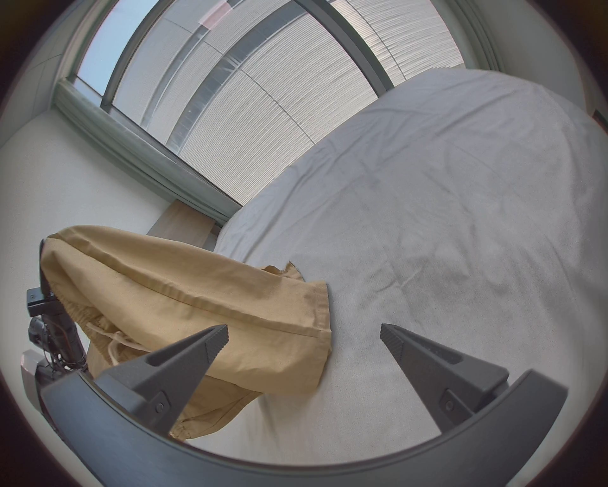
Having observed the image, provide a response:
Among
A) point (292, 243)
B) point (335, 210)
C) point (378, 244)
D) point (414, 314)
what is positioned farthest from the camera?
point (292, 243)

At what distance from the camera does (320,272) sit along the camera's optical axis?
34.2 cm

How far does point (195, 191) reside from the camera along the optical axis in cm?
108.4

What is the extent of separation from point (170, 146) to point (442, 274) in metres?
1.67

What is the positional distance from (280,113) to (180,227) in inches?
42.40

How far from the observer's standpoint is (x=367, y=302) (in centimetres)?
24.0

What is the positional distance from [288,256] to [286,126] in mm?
970

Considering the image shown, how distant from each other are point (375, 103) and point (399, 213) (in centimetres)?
81.5

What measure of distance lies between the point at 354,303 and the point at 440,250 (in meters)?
0.16

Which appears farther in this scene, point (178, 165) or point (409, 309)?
point (178, 165)

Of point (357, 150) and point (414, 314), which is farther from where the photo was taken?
point (357, 150)

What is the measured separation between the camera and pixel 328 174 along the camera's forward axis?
55.0cm

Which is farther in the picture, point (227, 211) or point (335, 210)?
point (227, 211)

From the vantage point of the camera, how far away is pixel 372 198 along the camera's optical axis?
0.35 meters

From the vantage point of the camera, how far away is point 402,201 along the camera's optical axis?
286mm

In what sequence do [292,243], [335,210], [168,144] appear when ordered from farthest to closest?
[168,144] → [292,243] → [335,210]

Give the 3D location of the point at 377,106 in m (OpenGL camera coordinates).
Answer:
(0.365, 0.667, -0.618)

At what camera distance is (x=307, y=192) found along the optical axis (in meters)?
0.59

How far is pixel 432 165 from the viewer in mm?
269

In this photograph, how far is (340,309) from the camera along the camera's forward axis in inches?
10.44

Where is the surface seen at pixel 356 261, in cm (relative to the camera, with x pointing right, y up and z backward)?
(9.7, -3.4, -29.4)

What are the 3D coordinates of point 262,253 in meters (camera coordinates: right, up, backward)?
(-0.145, -0.035, -0.569)

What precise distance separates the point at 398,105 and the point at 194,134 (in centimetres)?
128.9
